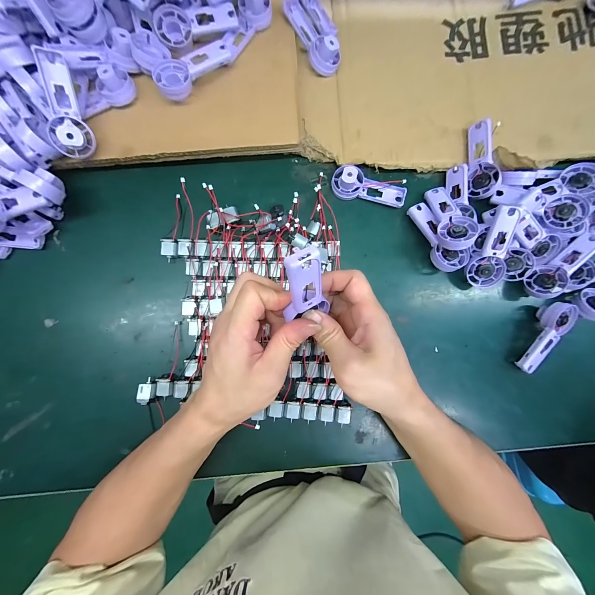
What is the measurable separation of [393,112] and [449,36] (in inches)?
5.36

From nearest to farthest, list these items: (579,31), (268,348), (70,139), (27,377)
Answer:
(268,348)
(70,139)
(27,377)
(579,31)

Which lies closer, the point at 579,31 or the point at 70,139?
the point at 70,139

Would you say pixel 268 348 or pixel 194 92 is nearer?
pixel 268 348

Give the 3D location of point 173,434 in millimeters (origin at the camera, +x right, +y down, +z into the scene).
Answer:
(-104, 115, 214)

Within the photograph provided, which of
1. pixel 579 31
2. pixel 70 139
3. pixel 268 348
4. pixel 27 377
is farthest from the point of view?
pixel 579 31

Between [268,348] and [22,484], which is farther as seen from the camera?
[22,484]

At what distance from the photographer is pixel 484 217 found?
32.6cm

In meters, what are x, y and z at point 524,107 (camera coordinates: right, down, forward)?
(0.298, -0.249, 0.335)

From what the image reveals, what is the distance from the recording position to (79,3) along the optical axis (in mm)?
259

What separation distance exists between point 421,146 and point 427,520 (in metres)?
0.576

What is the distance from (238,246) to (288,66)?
0.757 ft

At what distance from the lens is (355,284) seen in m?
0.211

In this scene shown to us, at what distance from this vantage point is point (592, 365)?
328 mm

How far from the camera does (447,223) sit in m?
0.299

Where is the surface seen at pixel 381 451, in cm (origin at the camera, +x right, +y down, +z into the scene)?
(10.2, 18.6, 30.9)

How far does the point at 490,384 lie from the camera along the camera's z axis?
322mm

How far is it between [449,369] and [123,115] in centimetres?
50.4

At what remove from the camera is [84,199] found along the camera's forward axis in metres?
0.320

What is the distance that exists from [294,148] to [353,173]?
0.078 m

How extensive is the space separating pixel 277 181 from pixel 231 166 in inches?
2.37

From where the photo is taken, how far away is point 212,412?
0.198 m

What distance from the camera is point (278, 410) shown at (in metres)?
0.296
